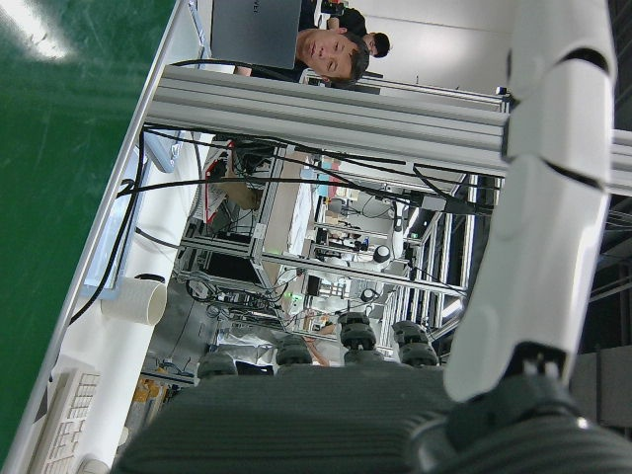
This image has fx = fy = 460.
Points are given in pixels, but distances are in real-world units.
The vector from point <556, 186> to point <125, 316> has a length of 88 cm.
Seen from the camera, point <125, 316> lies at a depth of 85 cm.
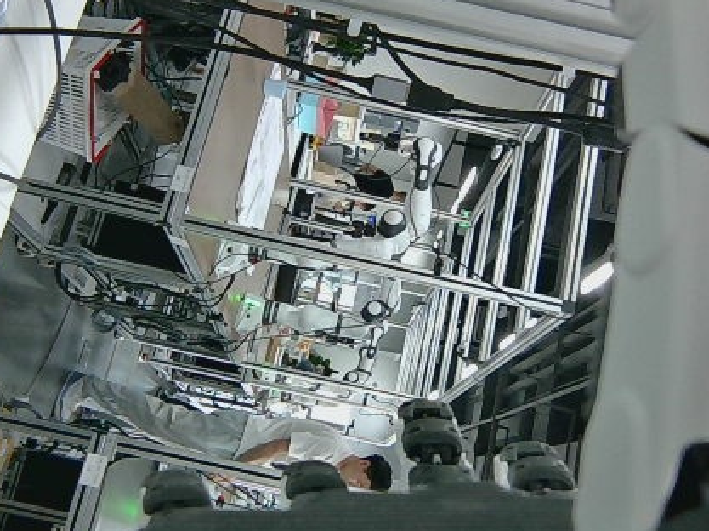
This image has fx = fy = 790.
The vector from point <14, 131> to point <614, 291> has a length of 114 cm.
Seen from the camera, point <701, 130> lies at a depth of 11 cm.
